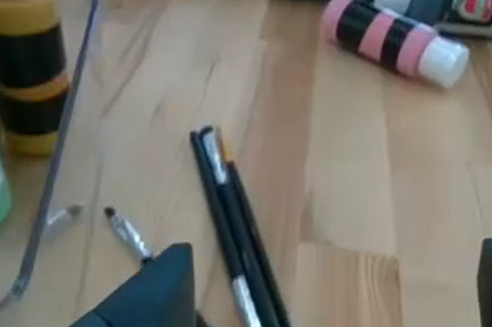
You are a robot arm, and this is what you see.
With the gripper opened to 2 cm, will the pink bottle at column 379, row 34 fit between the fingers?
No

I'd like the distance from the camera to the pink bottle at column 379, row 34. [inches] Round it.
Roughly 14 in.

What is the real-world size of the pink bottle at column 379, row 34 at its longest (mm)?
I'd guess 103 mm.

